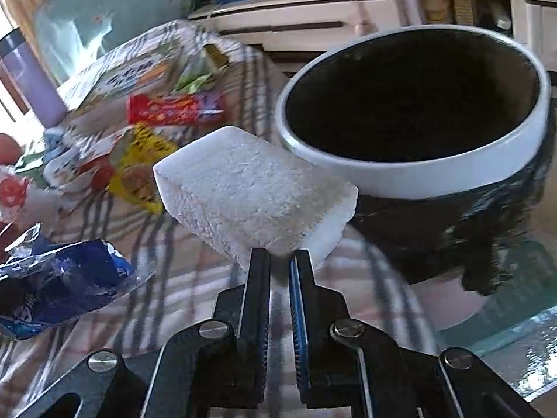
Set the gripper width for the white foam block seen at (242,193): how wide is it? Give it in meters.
around 0.053 m
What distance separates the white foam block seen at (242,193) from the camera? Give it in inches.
around 5.6 in
